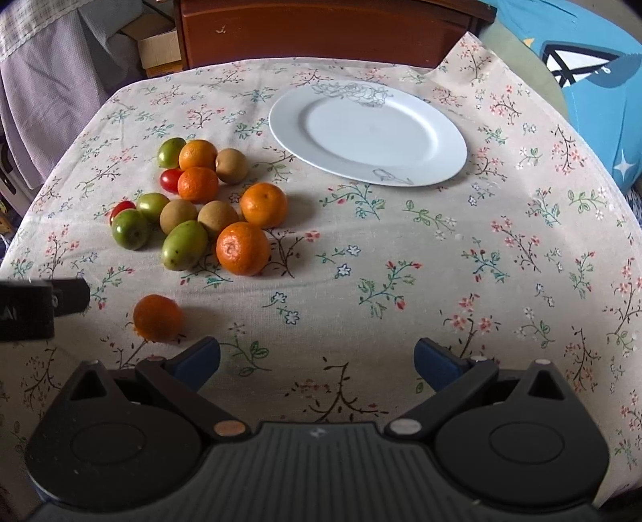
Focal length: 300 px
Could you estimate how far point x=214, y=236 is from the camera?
18.9 cm.
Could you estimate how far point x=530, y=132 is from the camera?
24.8 cm.
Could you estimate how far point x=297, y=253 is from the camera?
19.8 cm.
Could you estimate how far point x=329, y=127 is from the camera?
27.6 cm.
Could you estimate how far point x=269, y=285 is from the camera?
18.4 cm.
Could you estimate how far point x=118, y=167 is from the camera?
24.8 cm.
